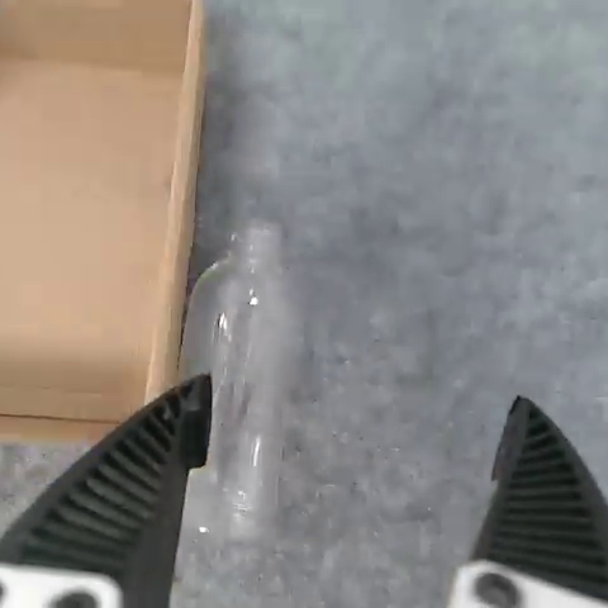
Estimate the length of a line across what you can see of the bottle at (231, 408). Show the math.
Actual span ≈ 12.7 cm
Opposite edges: (215, 539), (255, 223)
Span in pixels = √((255 - 215)² + (539 - 223)²) = 319 px
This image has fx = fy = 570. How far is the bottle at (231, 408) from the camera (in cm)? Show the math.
Depth = focal length · actual span / span in pixels = 570 · 12.7 / 319 = 22.7 cm
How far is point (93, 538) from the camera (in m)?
0.086
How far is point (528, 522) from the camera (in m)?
0.088
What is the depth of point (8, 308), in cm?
26.0
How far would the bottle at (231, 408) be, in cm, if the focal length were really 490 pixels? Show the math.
Depth = focal length · actual span / span in pixels = 490 · 12.7 / 319 = 19.5 cm
